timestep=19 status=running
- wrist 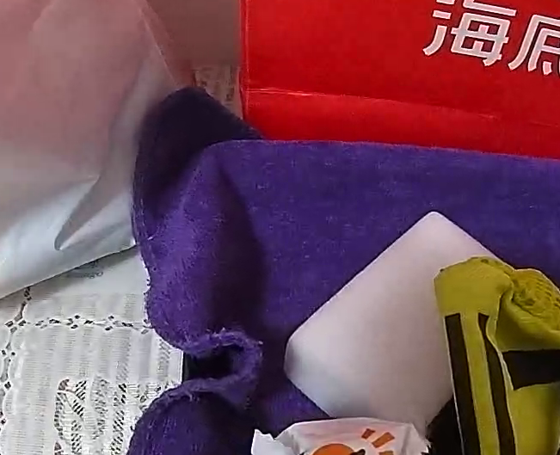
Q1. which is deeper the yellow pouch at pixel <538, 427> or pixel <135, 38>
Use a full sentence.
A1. Of the two, the yellow pouch at pixel <538, 427> and pixel <135, 38>, the farther is pixel <135, 38>.

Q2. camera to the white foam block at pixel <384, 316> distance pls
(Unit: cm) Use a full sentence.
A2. The image puts the white foam block at pixel <384, 316> at a depth of 16.0 cm.

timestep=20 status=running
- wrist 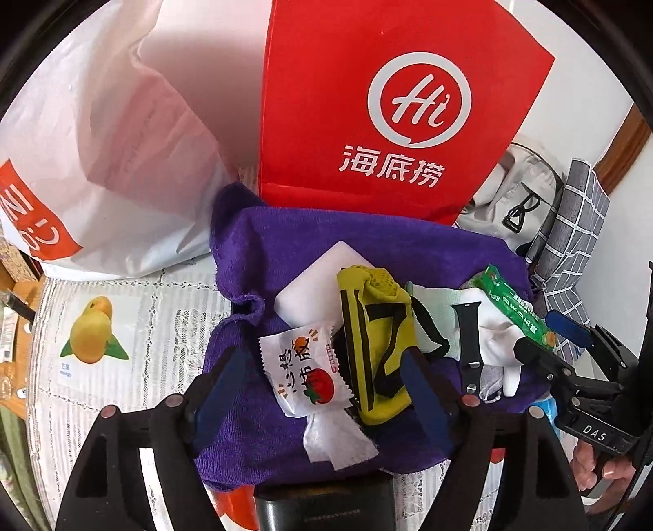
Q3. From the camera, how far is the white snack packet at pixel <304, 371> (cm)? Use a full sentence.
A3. From the look of it, the white snack packet at pixel <304, 371> is 15.6 cm from the camera.

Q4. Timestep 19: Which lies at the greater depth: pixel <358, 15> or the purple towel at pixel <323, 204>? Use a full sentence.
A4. Measured from the camera, the farther of pixel <358, 15> and the purple towel at pixel <323, 204> is the purple towel at pixel <323, 204>.

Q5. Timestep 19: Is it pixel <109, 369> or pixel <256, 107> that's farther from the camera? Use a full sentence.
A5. Of the two, pixel <109, 369> and pixel <256, 107>, the farther is pixel <256, 107>.

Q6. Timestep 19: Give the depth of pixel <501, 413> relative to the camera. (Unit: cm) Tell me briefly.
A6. Looking through the camera, pixel <501, 413> is about 11.5 cm away.

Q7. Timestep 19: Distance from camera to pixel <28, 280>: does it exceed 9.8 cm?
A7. yes

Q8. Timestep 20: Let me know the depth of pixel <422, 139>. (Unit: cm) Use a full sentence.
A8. Seen from the camera, pixel <422, 139> lies at a depth of 16.8 cm.

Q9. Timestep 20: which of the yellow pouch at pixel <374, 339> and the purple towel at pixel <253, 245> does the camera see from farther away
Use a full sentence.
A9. Measured from the camera, the farther of the yellow pouch at pixel <374, 339> and the purple towel at pixel <253, 245> is the purple towel.

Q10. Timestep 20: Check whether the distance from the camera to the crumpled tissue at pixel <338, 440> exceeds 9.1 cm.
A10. yes

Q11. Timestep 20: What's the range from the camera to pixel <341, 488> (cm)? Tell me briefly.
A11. Looking through the camera, pixel <341, 488> is about 10.3 cm away.

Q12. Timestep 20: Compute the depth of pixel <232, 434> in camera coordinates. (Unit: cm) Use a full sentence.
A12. From the look of it, pixel <232, 434> is 12.4 cm from the camera.

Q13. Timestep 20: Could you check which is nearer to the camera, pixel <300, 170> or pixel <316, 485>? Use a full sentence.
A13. Of the two, pixel <300, 170> and pixel <316, 485>, the one nearest the camera is pixel <316, 485>.

